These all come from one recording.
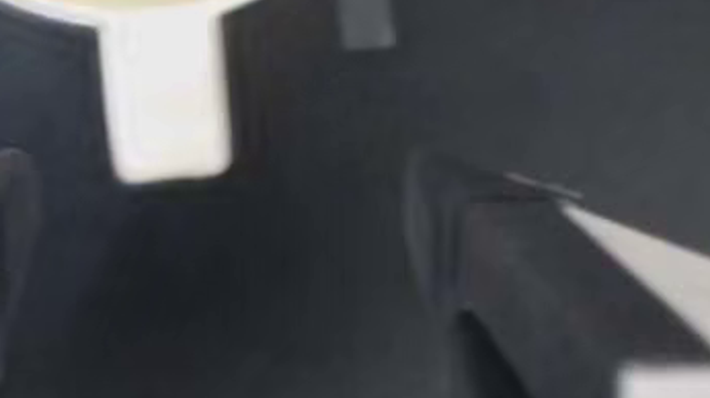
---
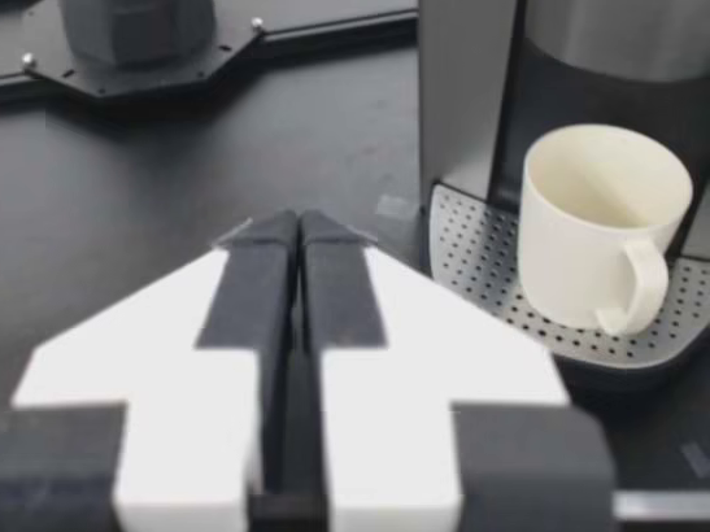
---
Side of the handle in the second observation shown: right.
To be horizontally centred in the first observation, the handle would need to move right.
